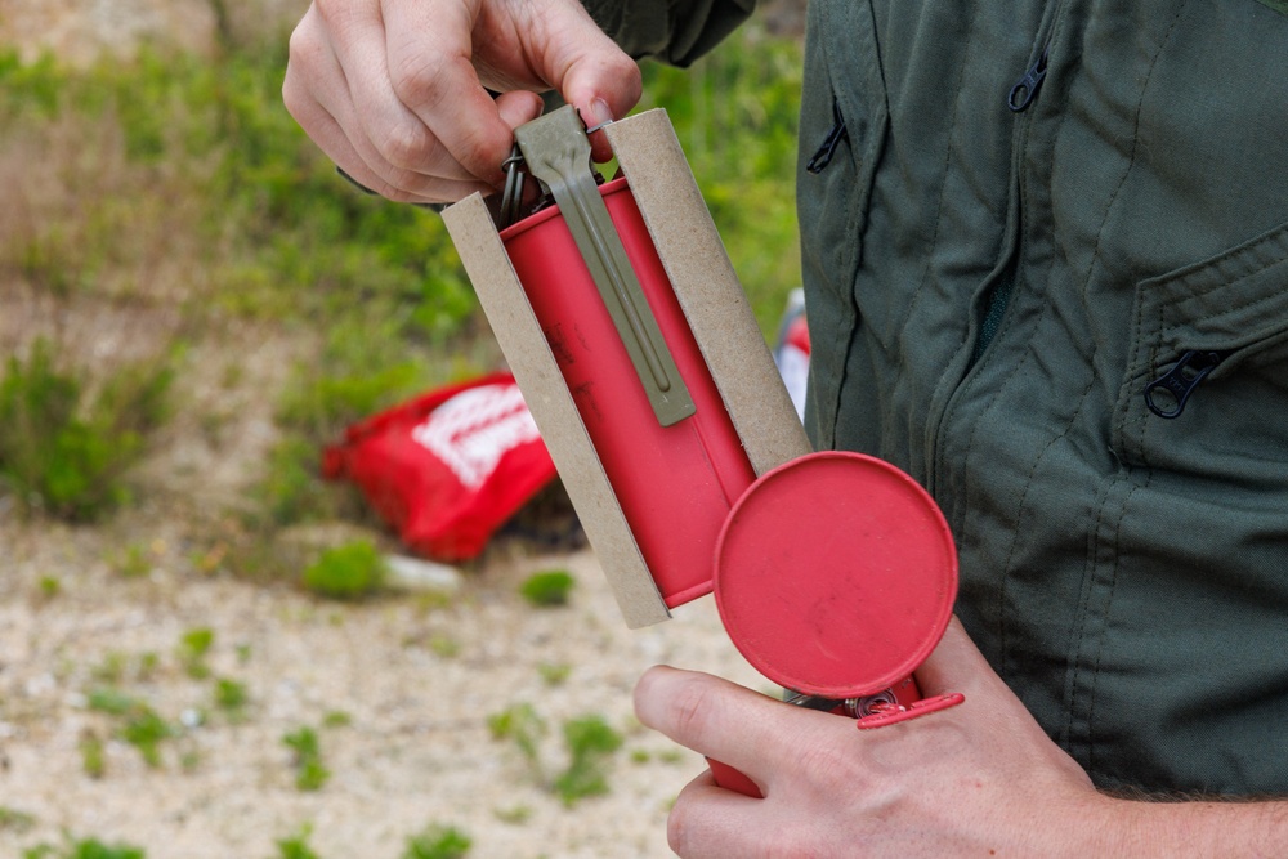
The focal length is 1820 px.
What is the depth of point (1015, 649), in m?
0.52
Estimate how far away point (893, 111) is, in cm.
53.1
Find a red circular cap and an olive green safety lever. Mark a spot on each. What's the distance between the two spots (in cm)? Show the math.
Red circular cap: at (836, 576), depth: about 47.2 cm
Olive green safety lever: at (604, 253), depth: about 48.9 cm
Difference across the image: about 10.5 cm
Depth difference = 48.9 - 47.2 = 1.7 cm
Distance = sqrt(difference across the image^2 + depth difference^2) = sqrt(10.5^2 + 1.7^2) = 10.6 cm
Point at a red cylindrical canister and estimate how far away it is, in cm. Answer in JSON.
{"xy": [617, 402], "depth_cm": 49.9}
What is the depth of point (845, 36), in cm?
55.0
